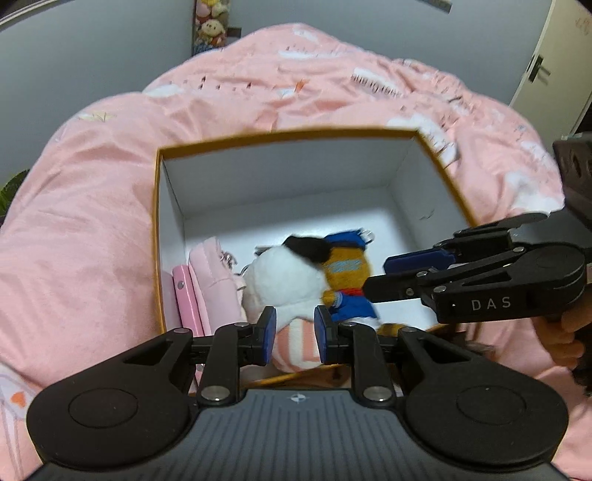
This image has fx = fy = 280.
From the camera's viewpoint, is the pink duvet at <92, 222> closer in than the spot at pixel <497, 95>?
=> Yes.
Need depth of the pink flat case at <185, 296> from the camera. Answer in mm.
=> 205 mm.
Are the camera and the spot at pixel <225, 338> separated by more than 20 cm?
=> No.
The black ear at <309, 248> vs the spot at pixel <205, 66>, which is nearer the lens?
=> The black ear at <309, 248>.
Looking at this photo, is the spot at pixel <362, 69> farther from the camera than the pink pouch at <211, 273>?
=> Yes.
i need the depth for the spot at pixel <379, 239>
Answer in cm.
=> 35.5 cm.
